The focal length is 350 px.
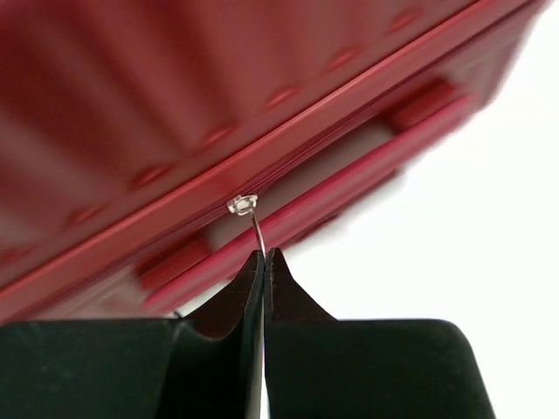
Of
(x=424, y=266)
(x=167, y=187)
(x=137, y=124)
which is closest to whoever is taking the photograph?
(x=137, y=124)

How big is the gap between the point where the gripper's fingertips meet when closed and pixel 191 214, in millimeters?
41

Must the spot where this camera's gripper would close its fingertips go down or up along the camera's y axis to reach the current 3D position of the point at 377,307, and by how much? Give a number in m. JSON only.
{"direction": "down", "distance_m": 0.048}

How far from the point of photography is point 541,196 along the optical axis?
0.830 ft

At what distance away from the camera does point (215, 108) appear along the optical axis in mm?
127

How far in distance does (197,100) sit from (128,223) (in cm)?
6.1

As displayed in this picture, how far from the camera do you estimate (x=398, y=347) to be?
32 mm

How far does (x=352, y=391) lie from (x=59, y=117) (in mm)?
113

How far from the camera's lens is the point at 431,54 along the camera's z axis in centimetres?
15.9

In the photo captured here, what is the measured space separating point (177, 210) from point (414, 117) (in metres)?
0.134

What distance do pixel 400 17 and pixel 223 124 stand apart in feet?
0.272

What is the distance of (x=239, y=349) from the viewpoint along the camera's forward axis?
47mm

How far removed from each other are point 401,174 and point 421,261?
0.248 feet

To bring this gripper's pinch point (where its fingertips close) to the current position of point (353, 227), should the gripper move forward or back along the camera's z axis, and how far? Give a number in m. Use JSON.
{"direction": "forward", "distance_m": 0.124}

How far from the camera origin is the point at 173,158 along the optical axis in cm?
13.4

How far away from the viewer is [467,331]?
225 mm

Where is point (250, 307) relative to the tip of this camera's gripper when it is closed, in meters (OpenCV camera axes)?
(-0.002, 0.004, -0.064)

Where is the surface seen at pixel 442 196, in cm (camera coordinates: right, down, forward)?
(12.6, -1.2, 26.9)

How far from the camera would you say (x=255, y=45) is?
0.117 metres

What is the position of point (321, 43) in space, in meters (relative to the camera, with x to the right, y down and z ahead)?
(0.015, -0.063, 0.129)

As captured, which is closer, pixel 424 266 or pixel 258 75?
pixel 258 75

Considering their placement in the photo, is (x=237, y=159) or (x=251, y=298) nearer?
(x=251, y=298)

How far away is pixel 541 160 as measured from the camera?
265mm

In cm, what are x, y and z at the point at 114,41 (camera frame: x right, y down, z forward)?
(-4.7, -4.8, 9.7)

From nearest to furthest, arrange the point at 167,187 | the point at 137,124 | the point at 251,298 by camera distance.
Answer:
the point at 251,298 → the point at 137,124 → the point at 167,187

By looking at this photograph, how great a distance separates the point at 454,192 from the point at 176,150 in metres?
0.223

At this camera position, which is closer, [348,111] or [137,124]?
[137,124]
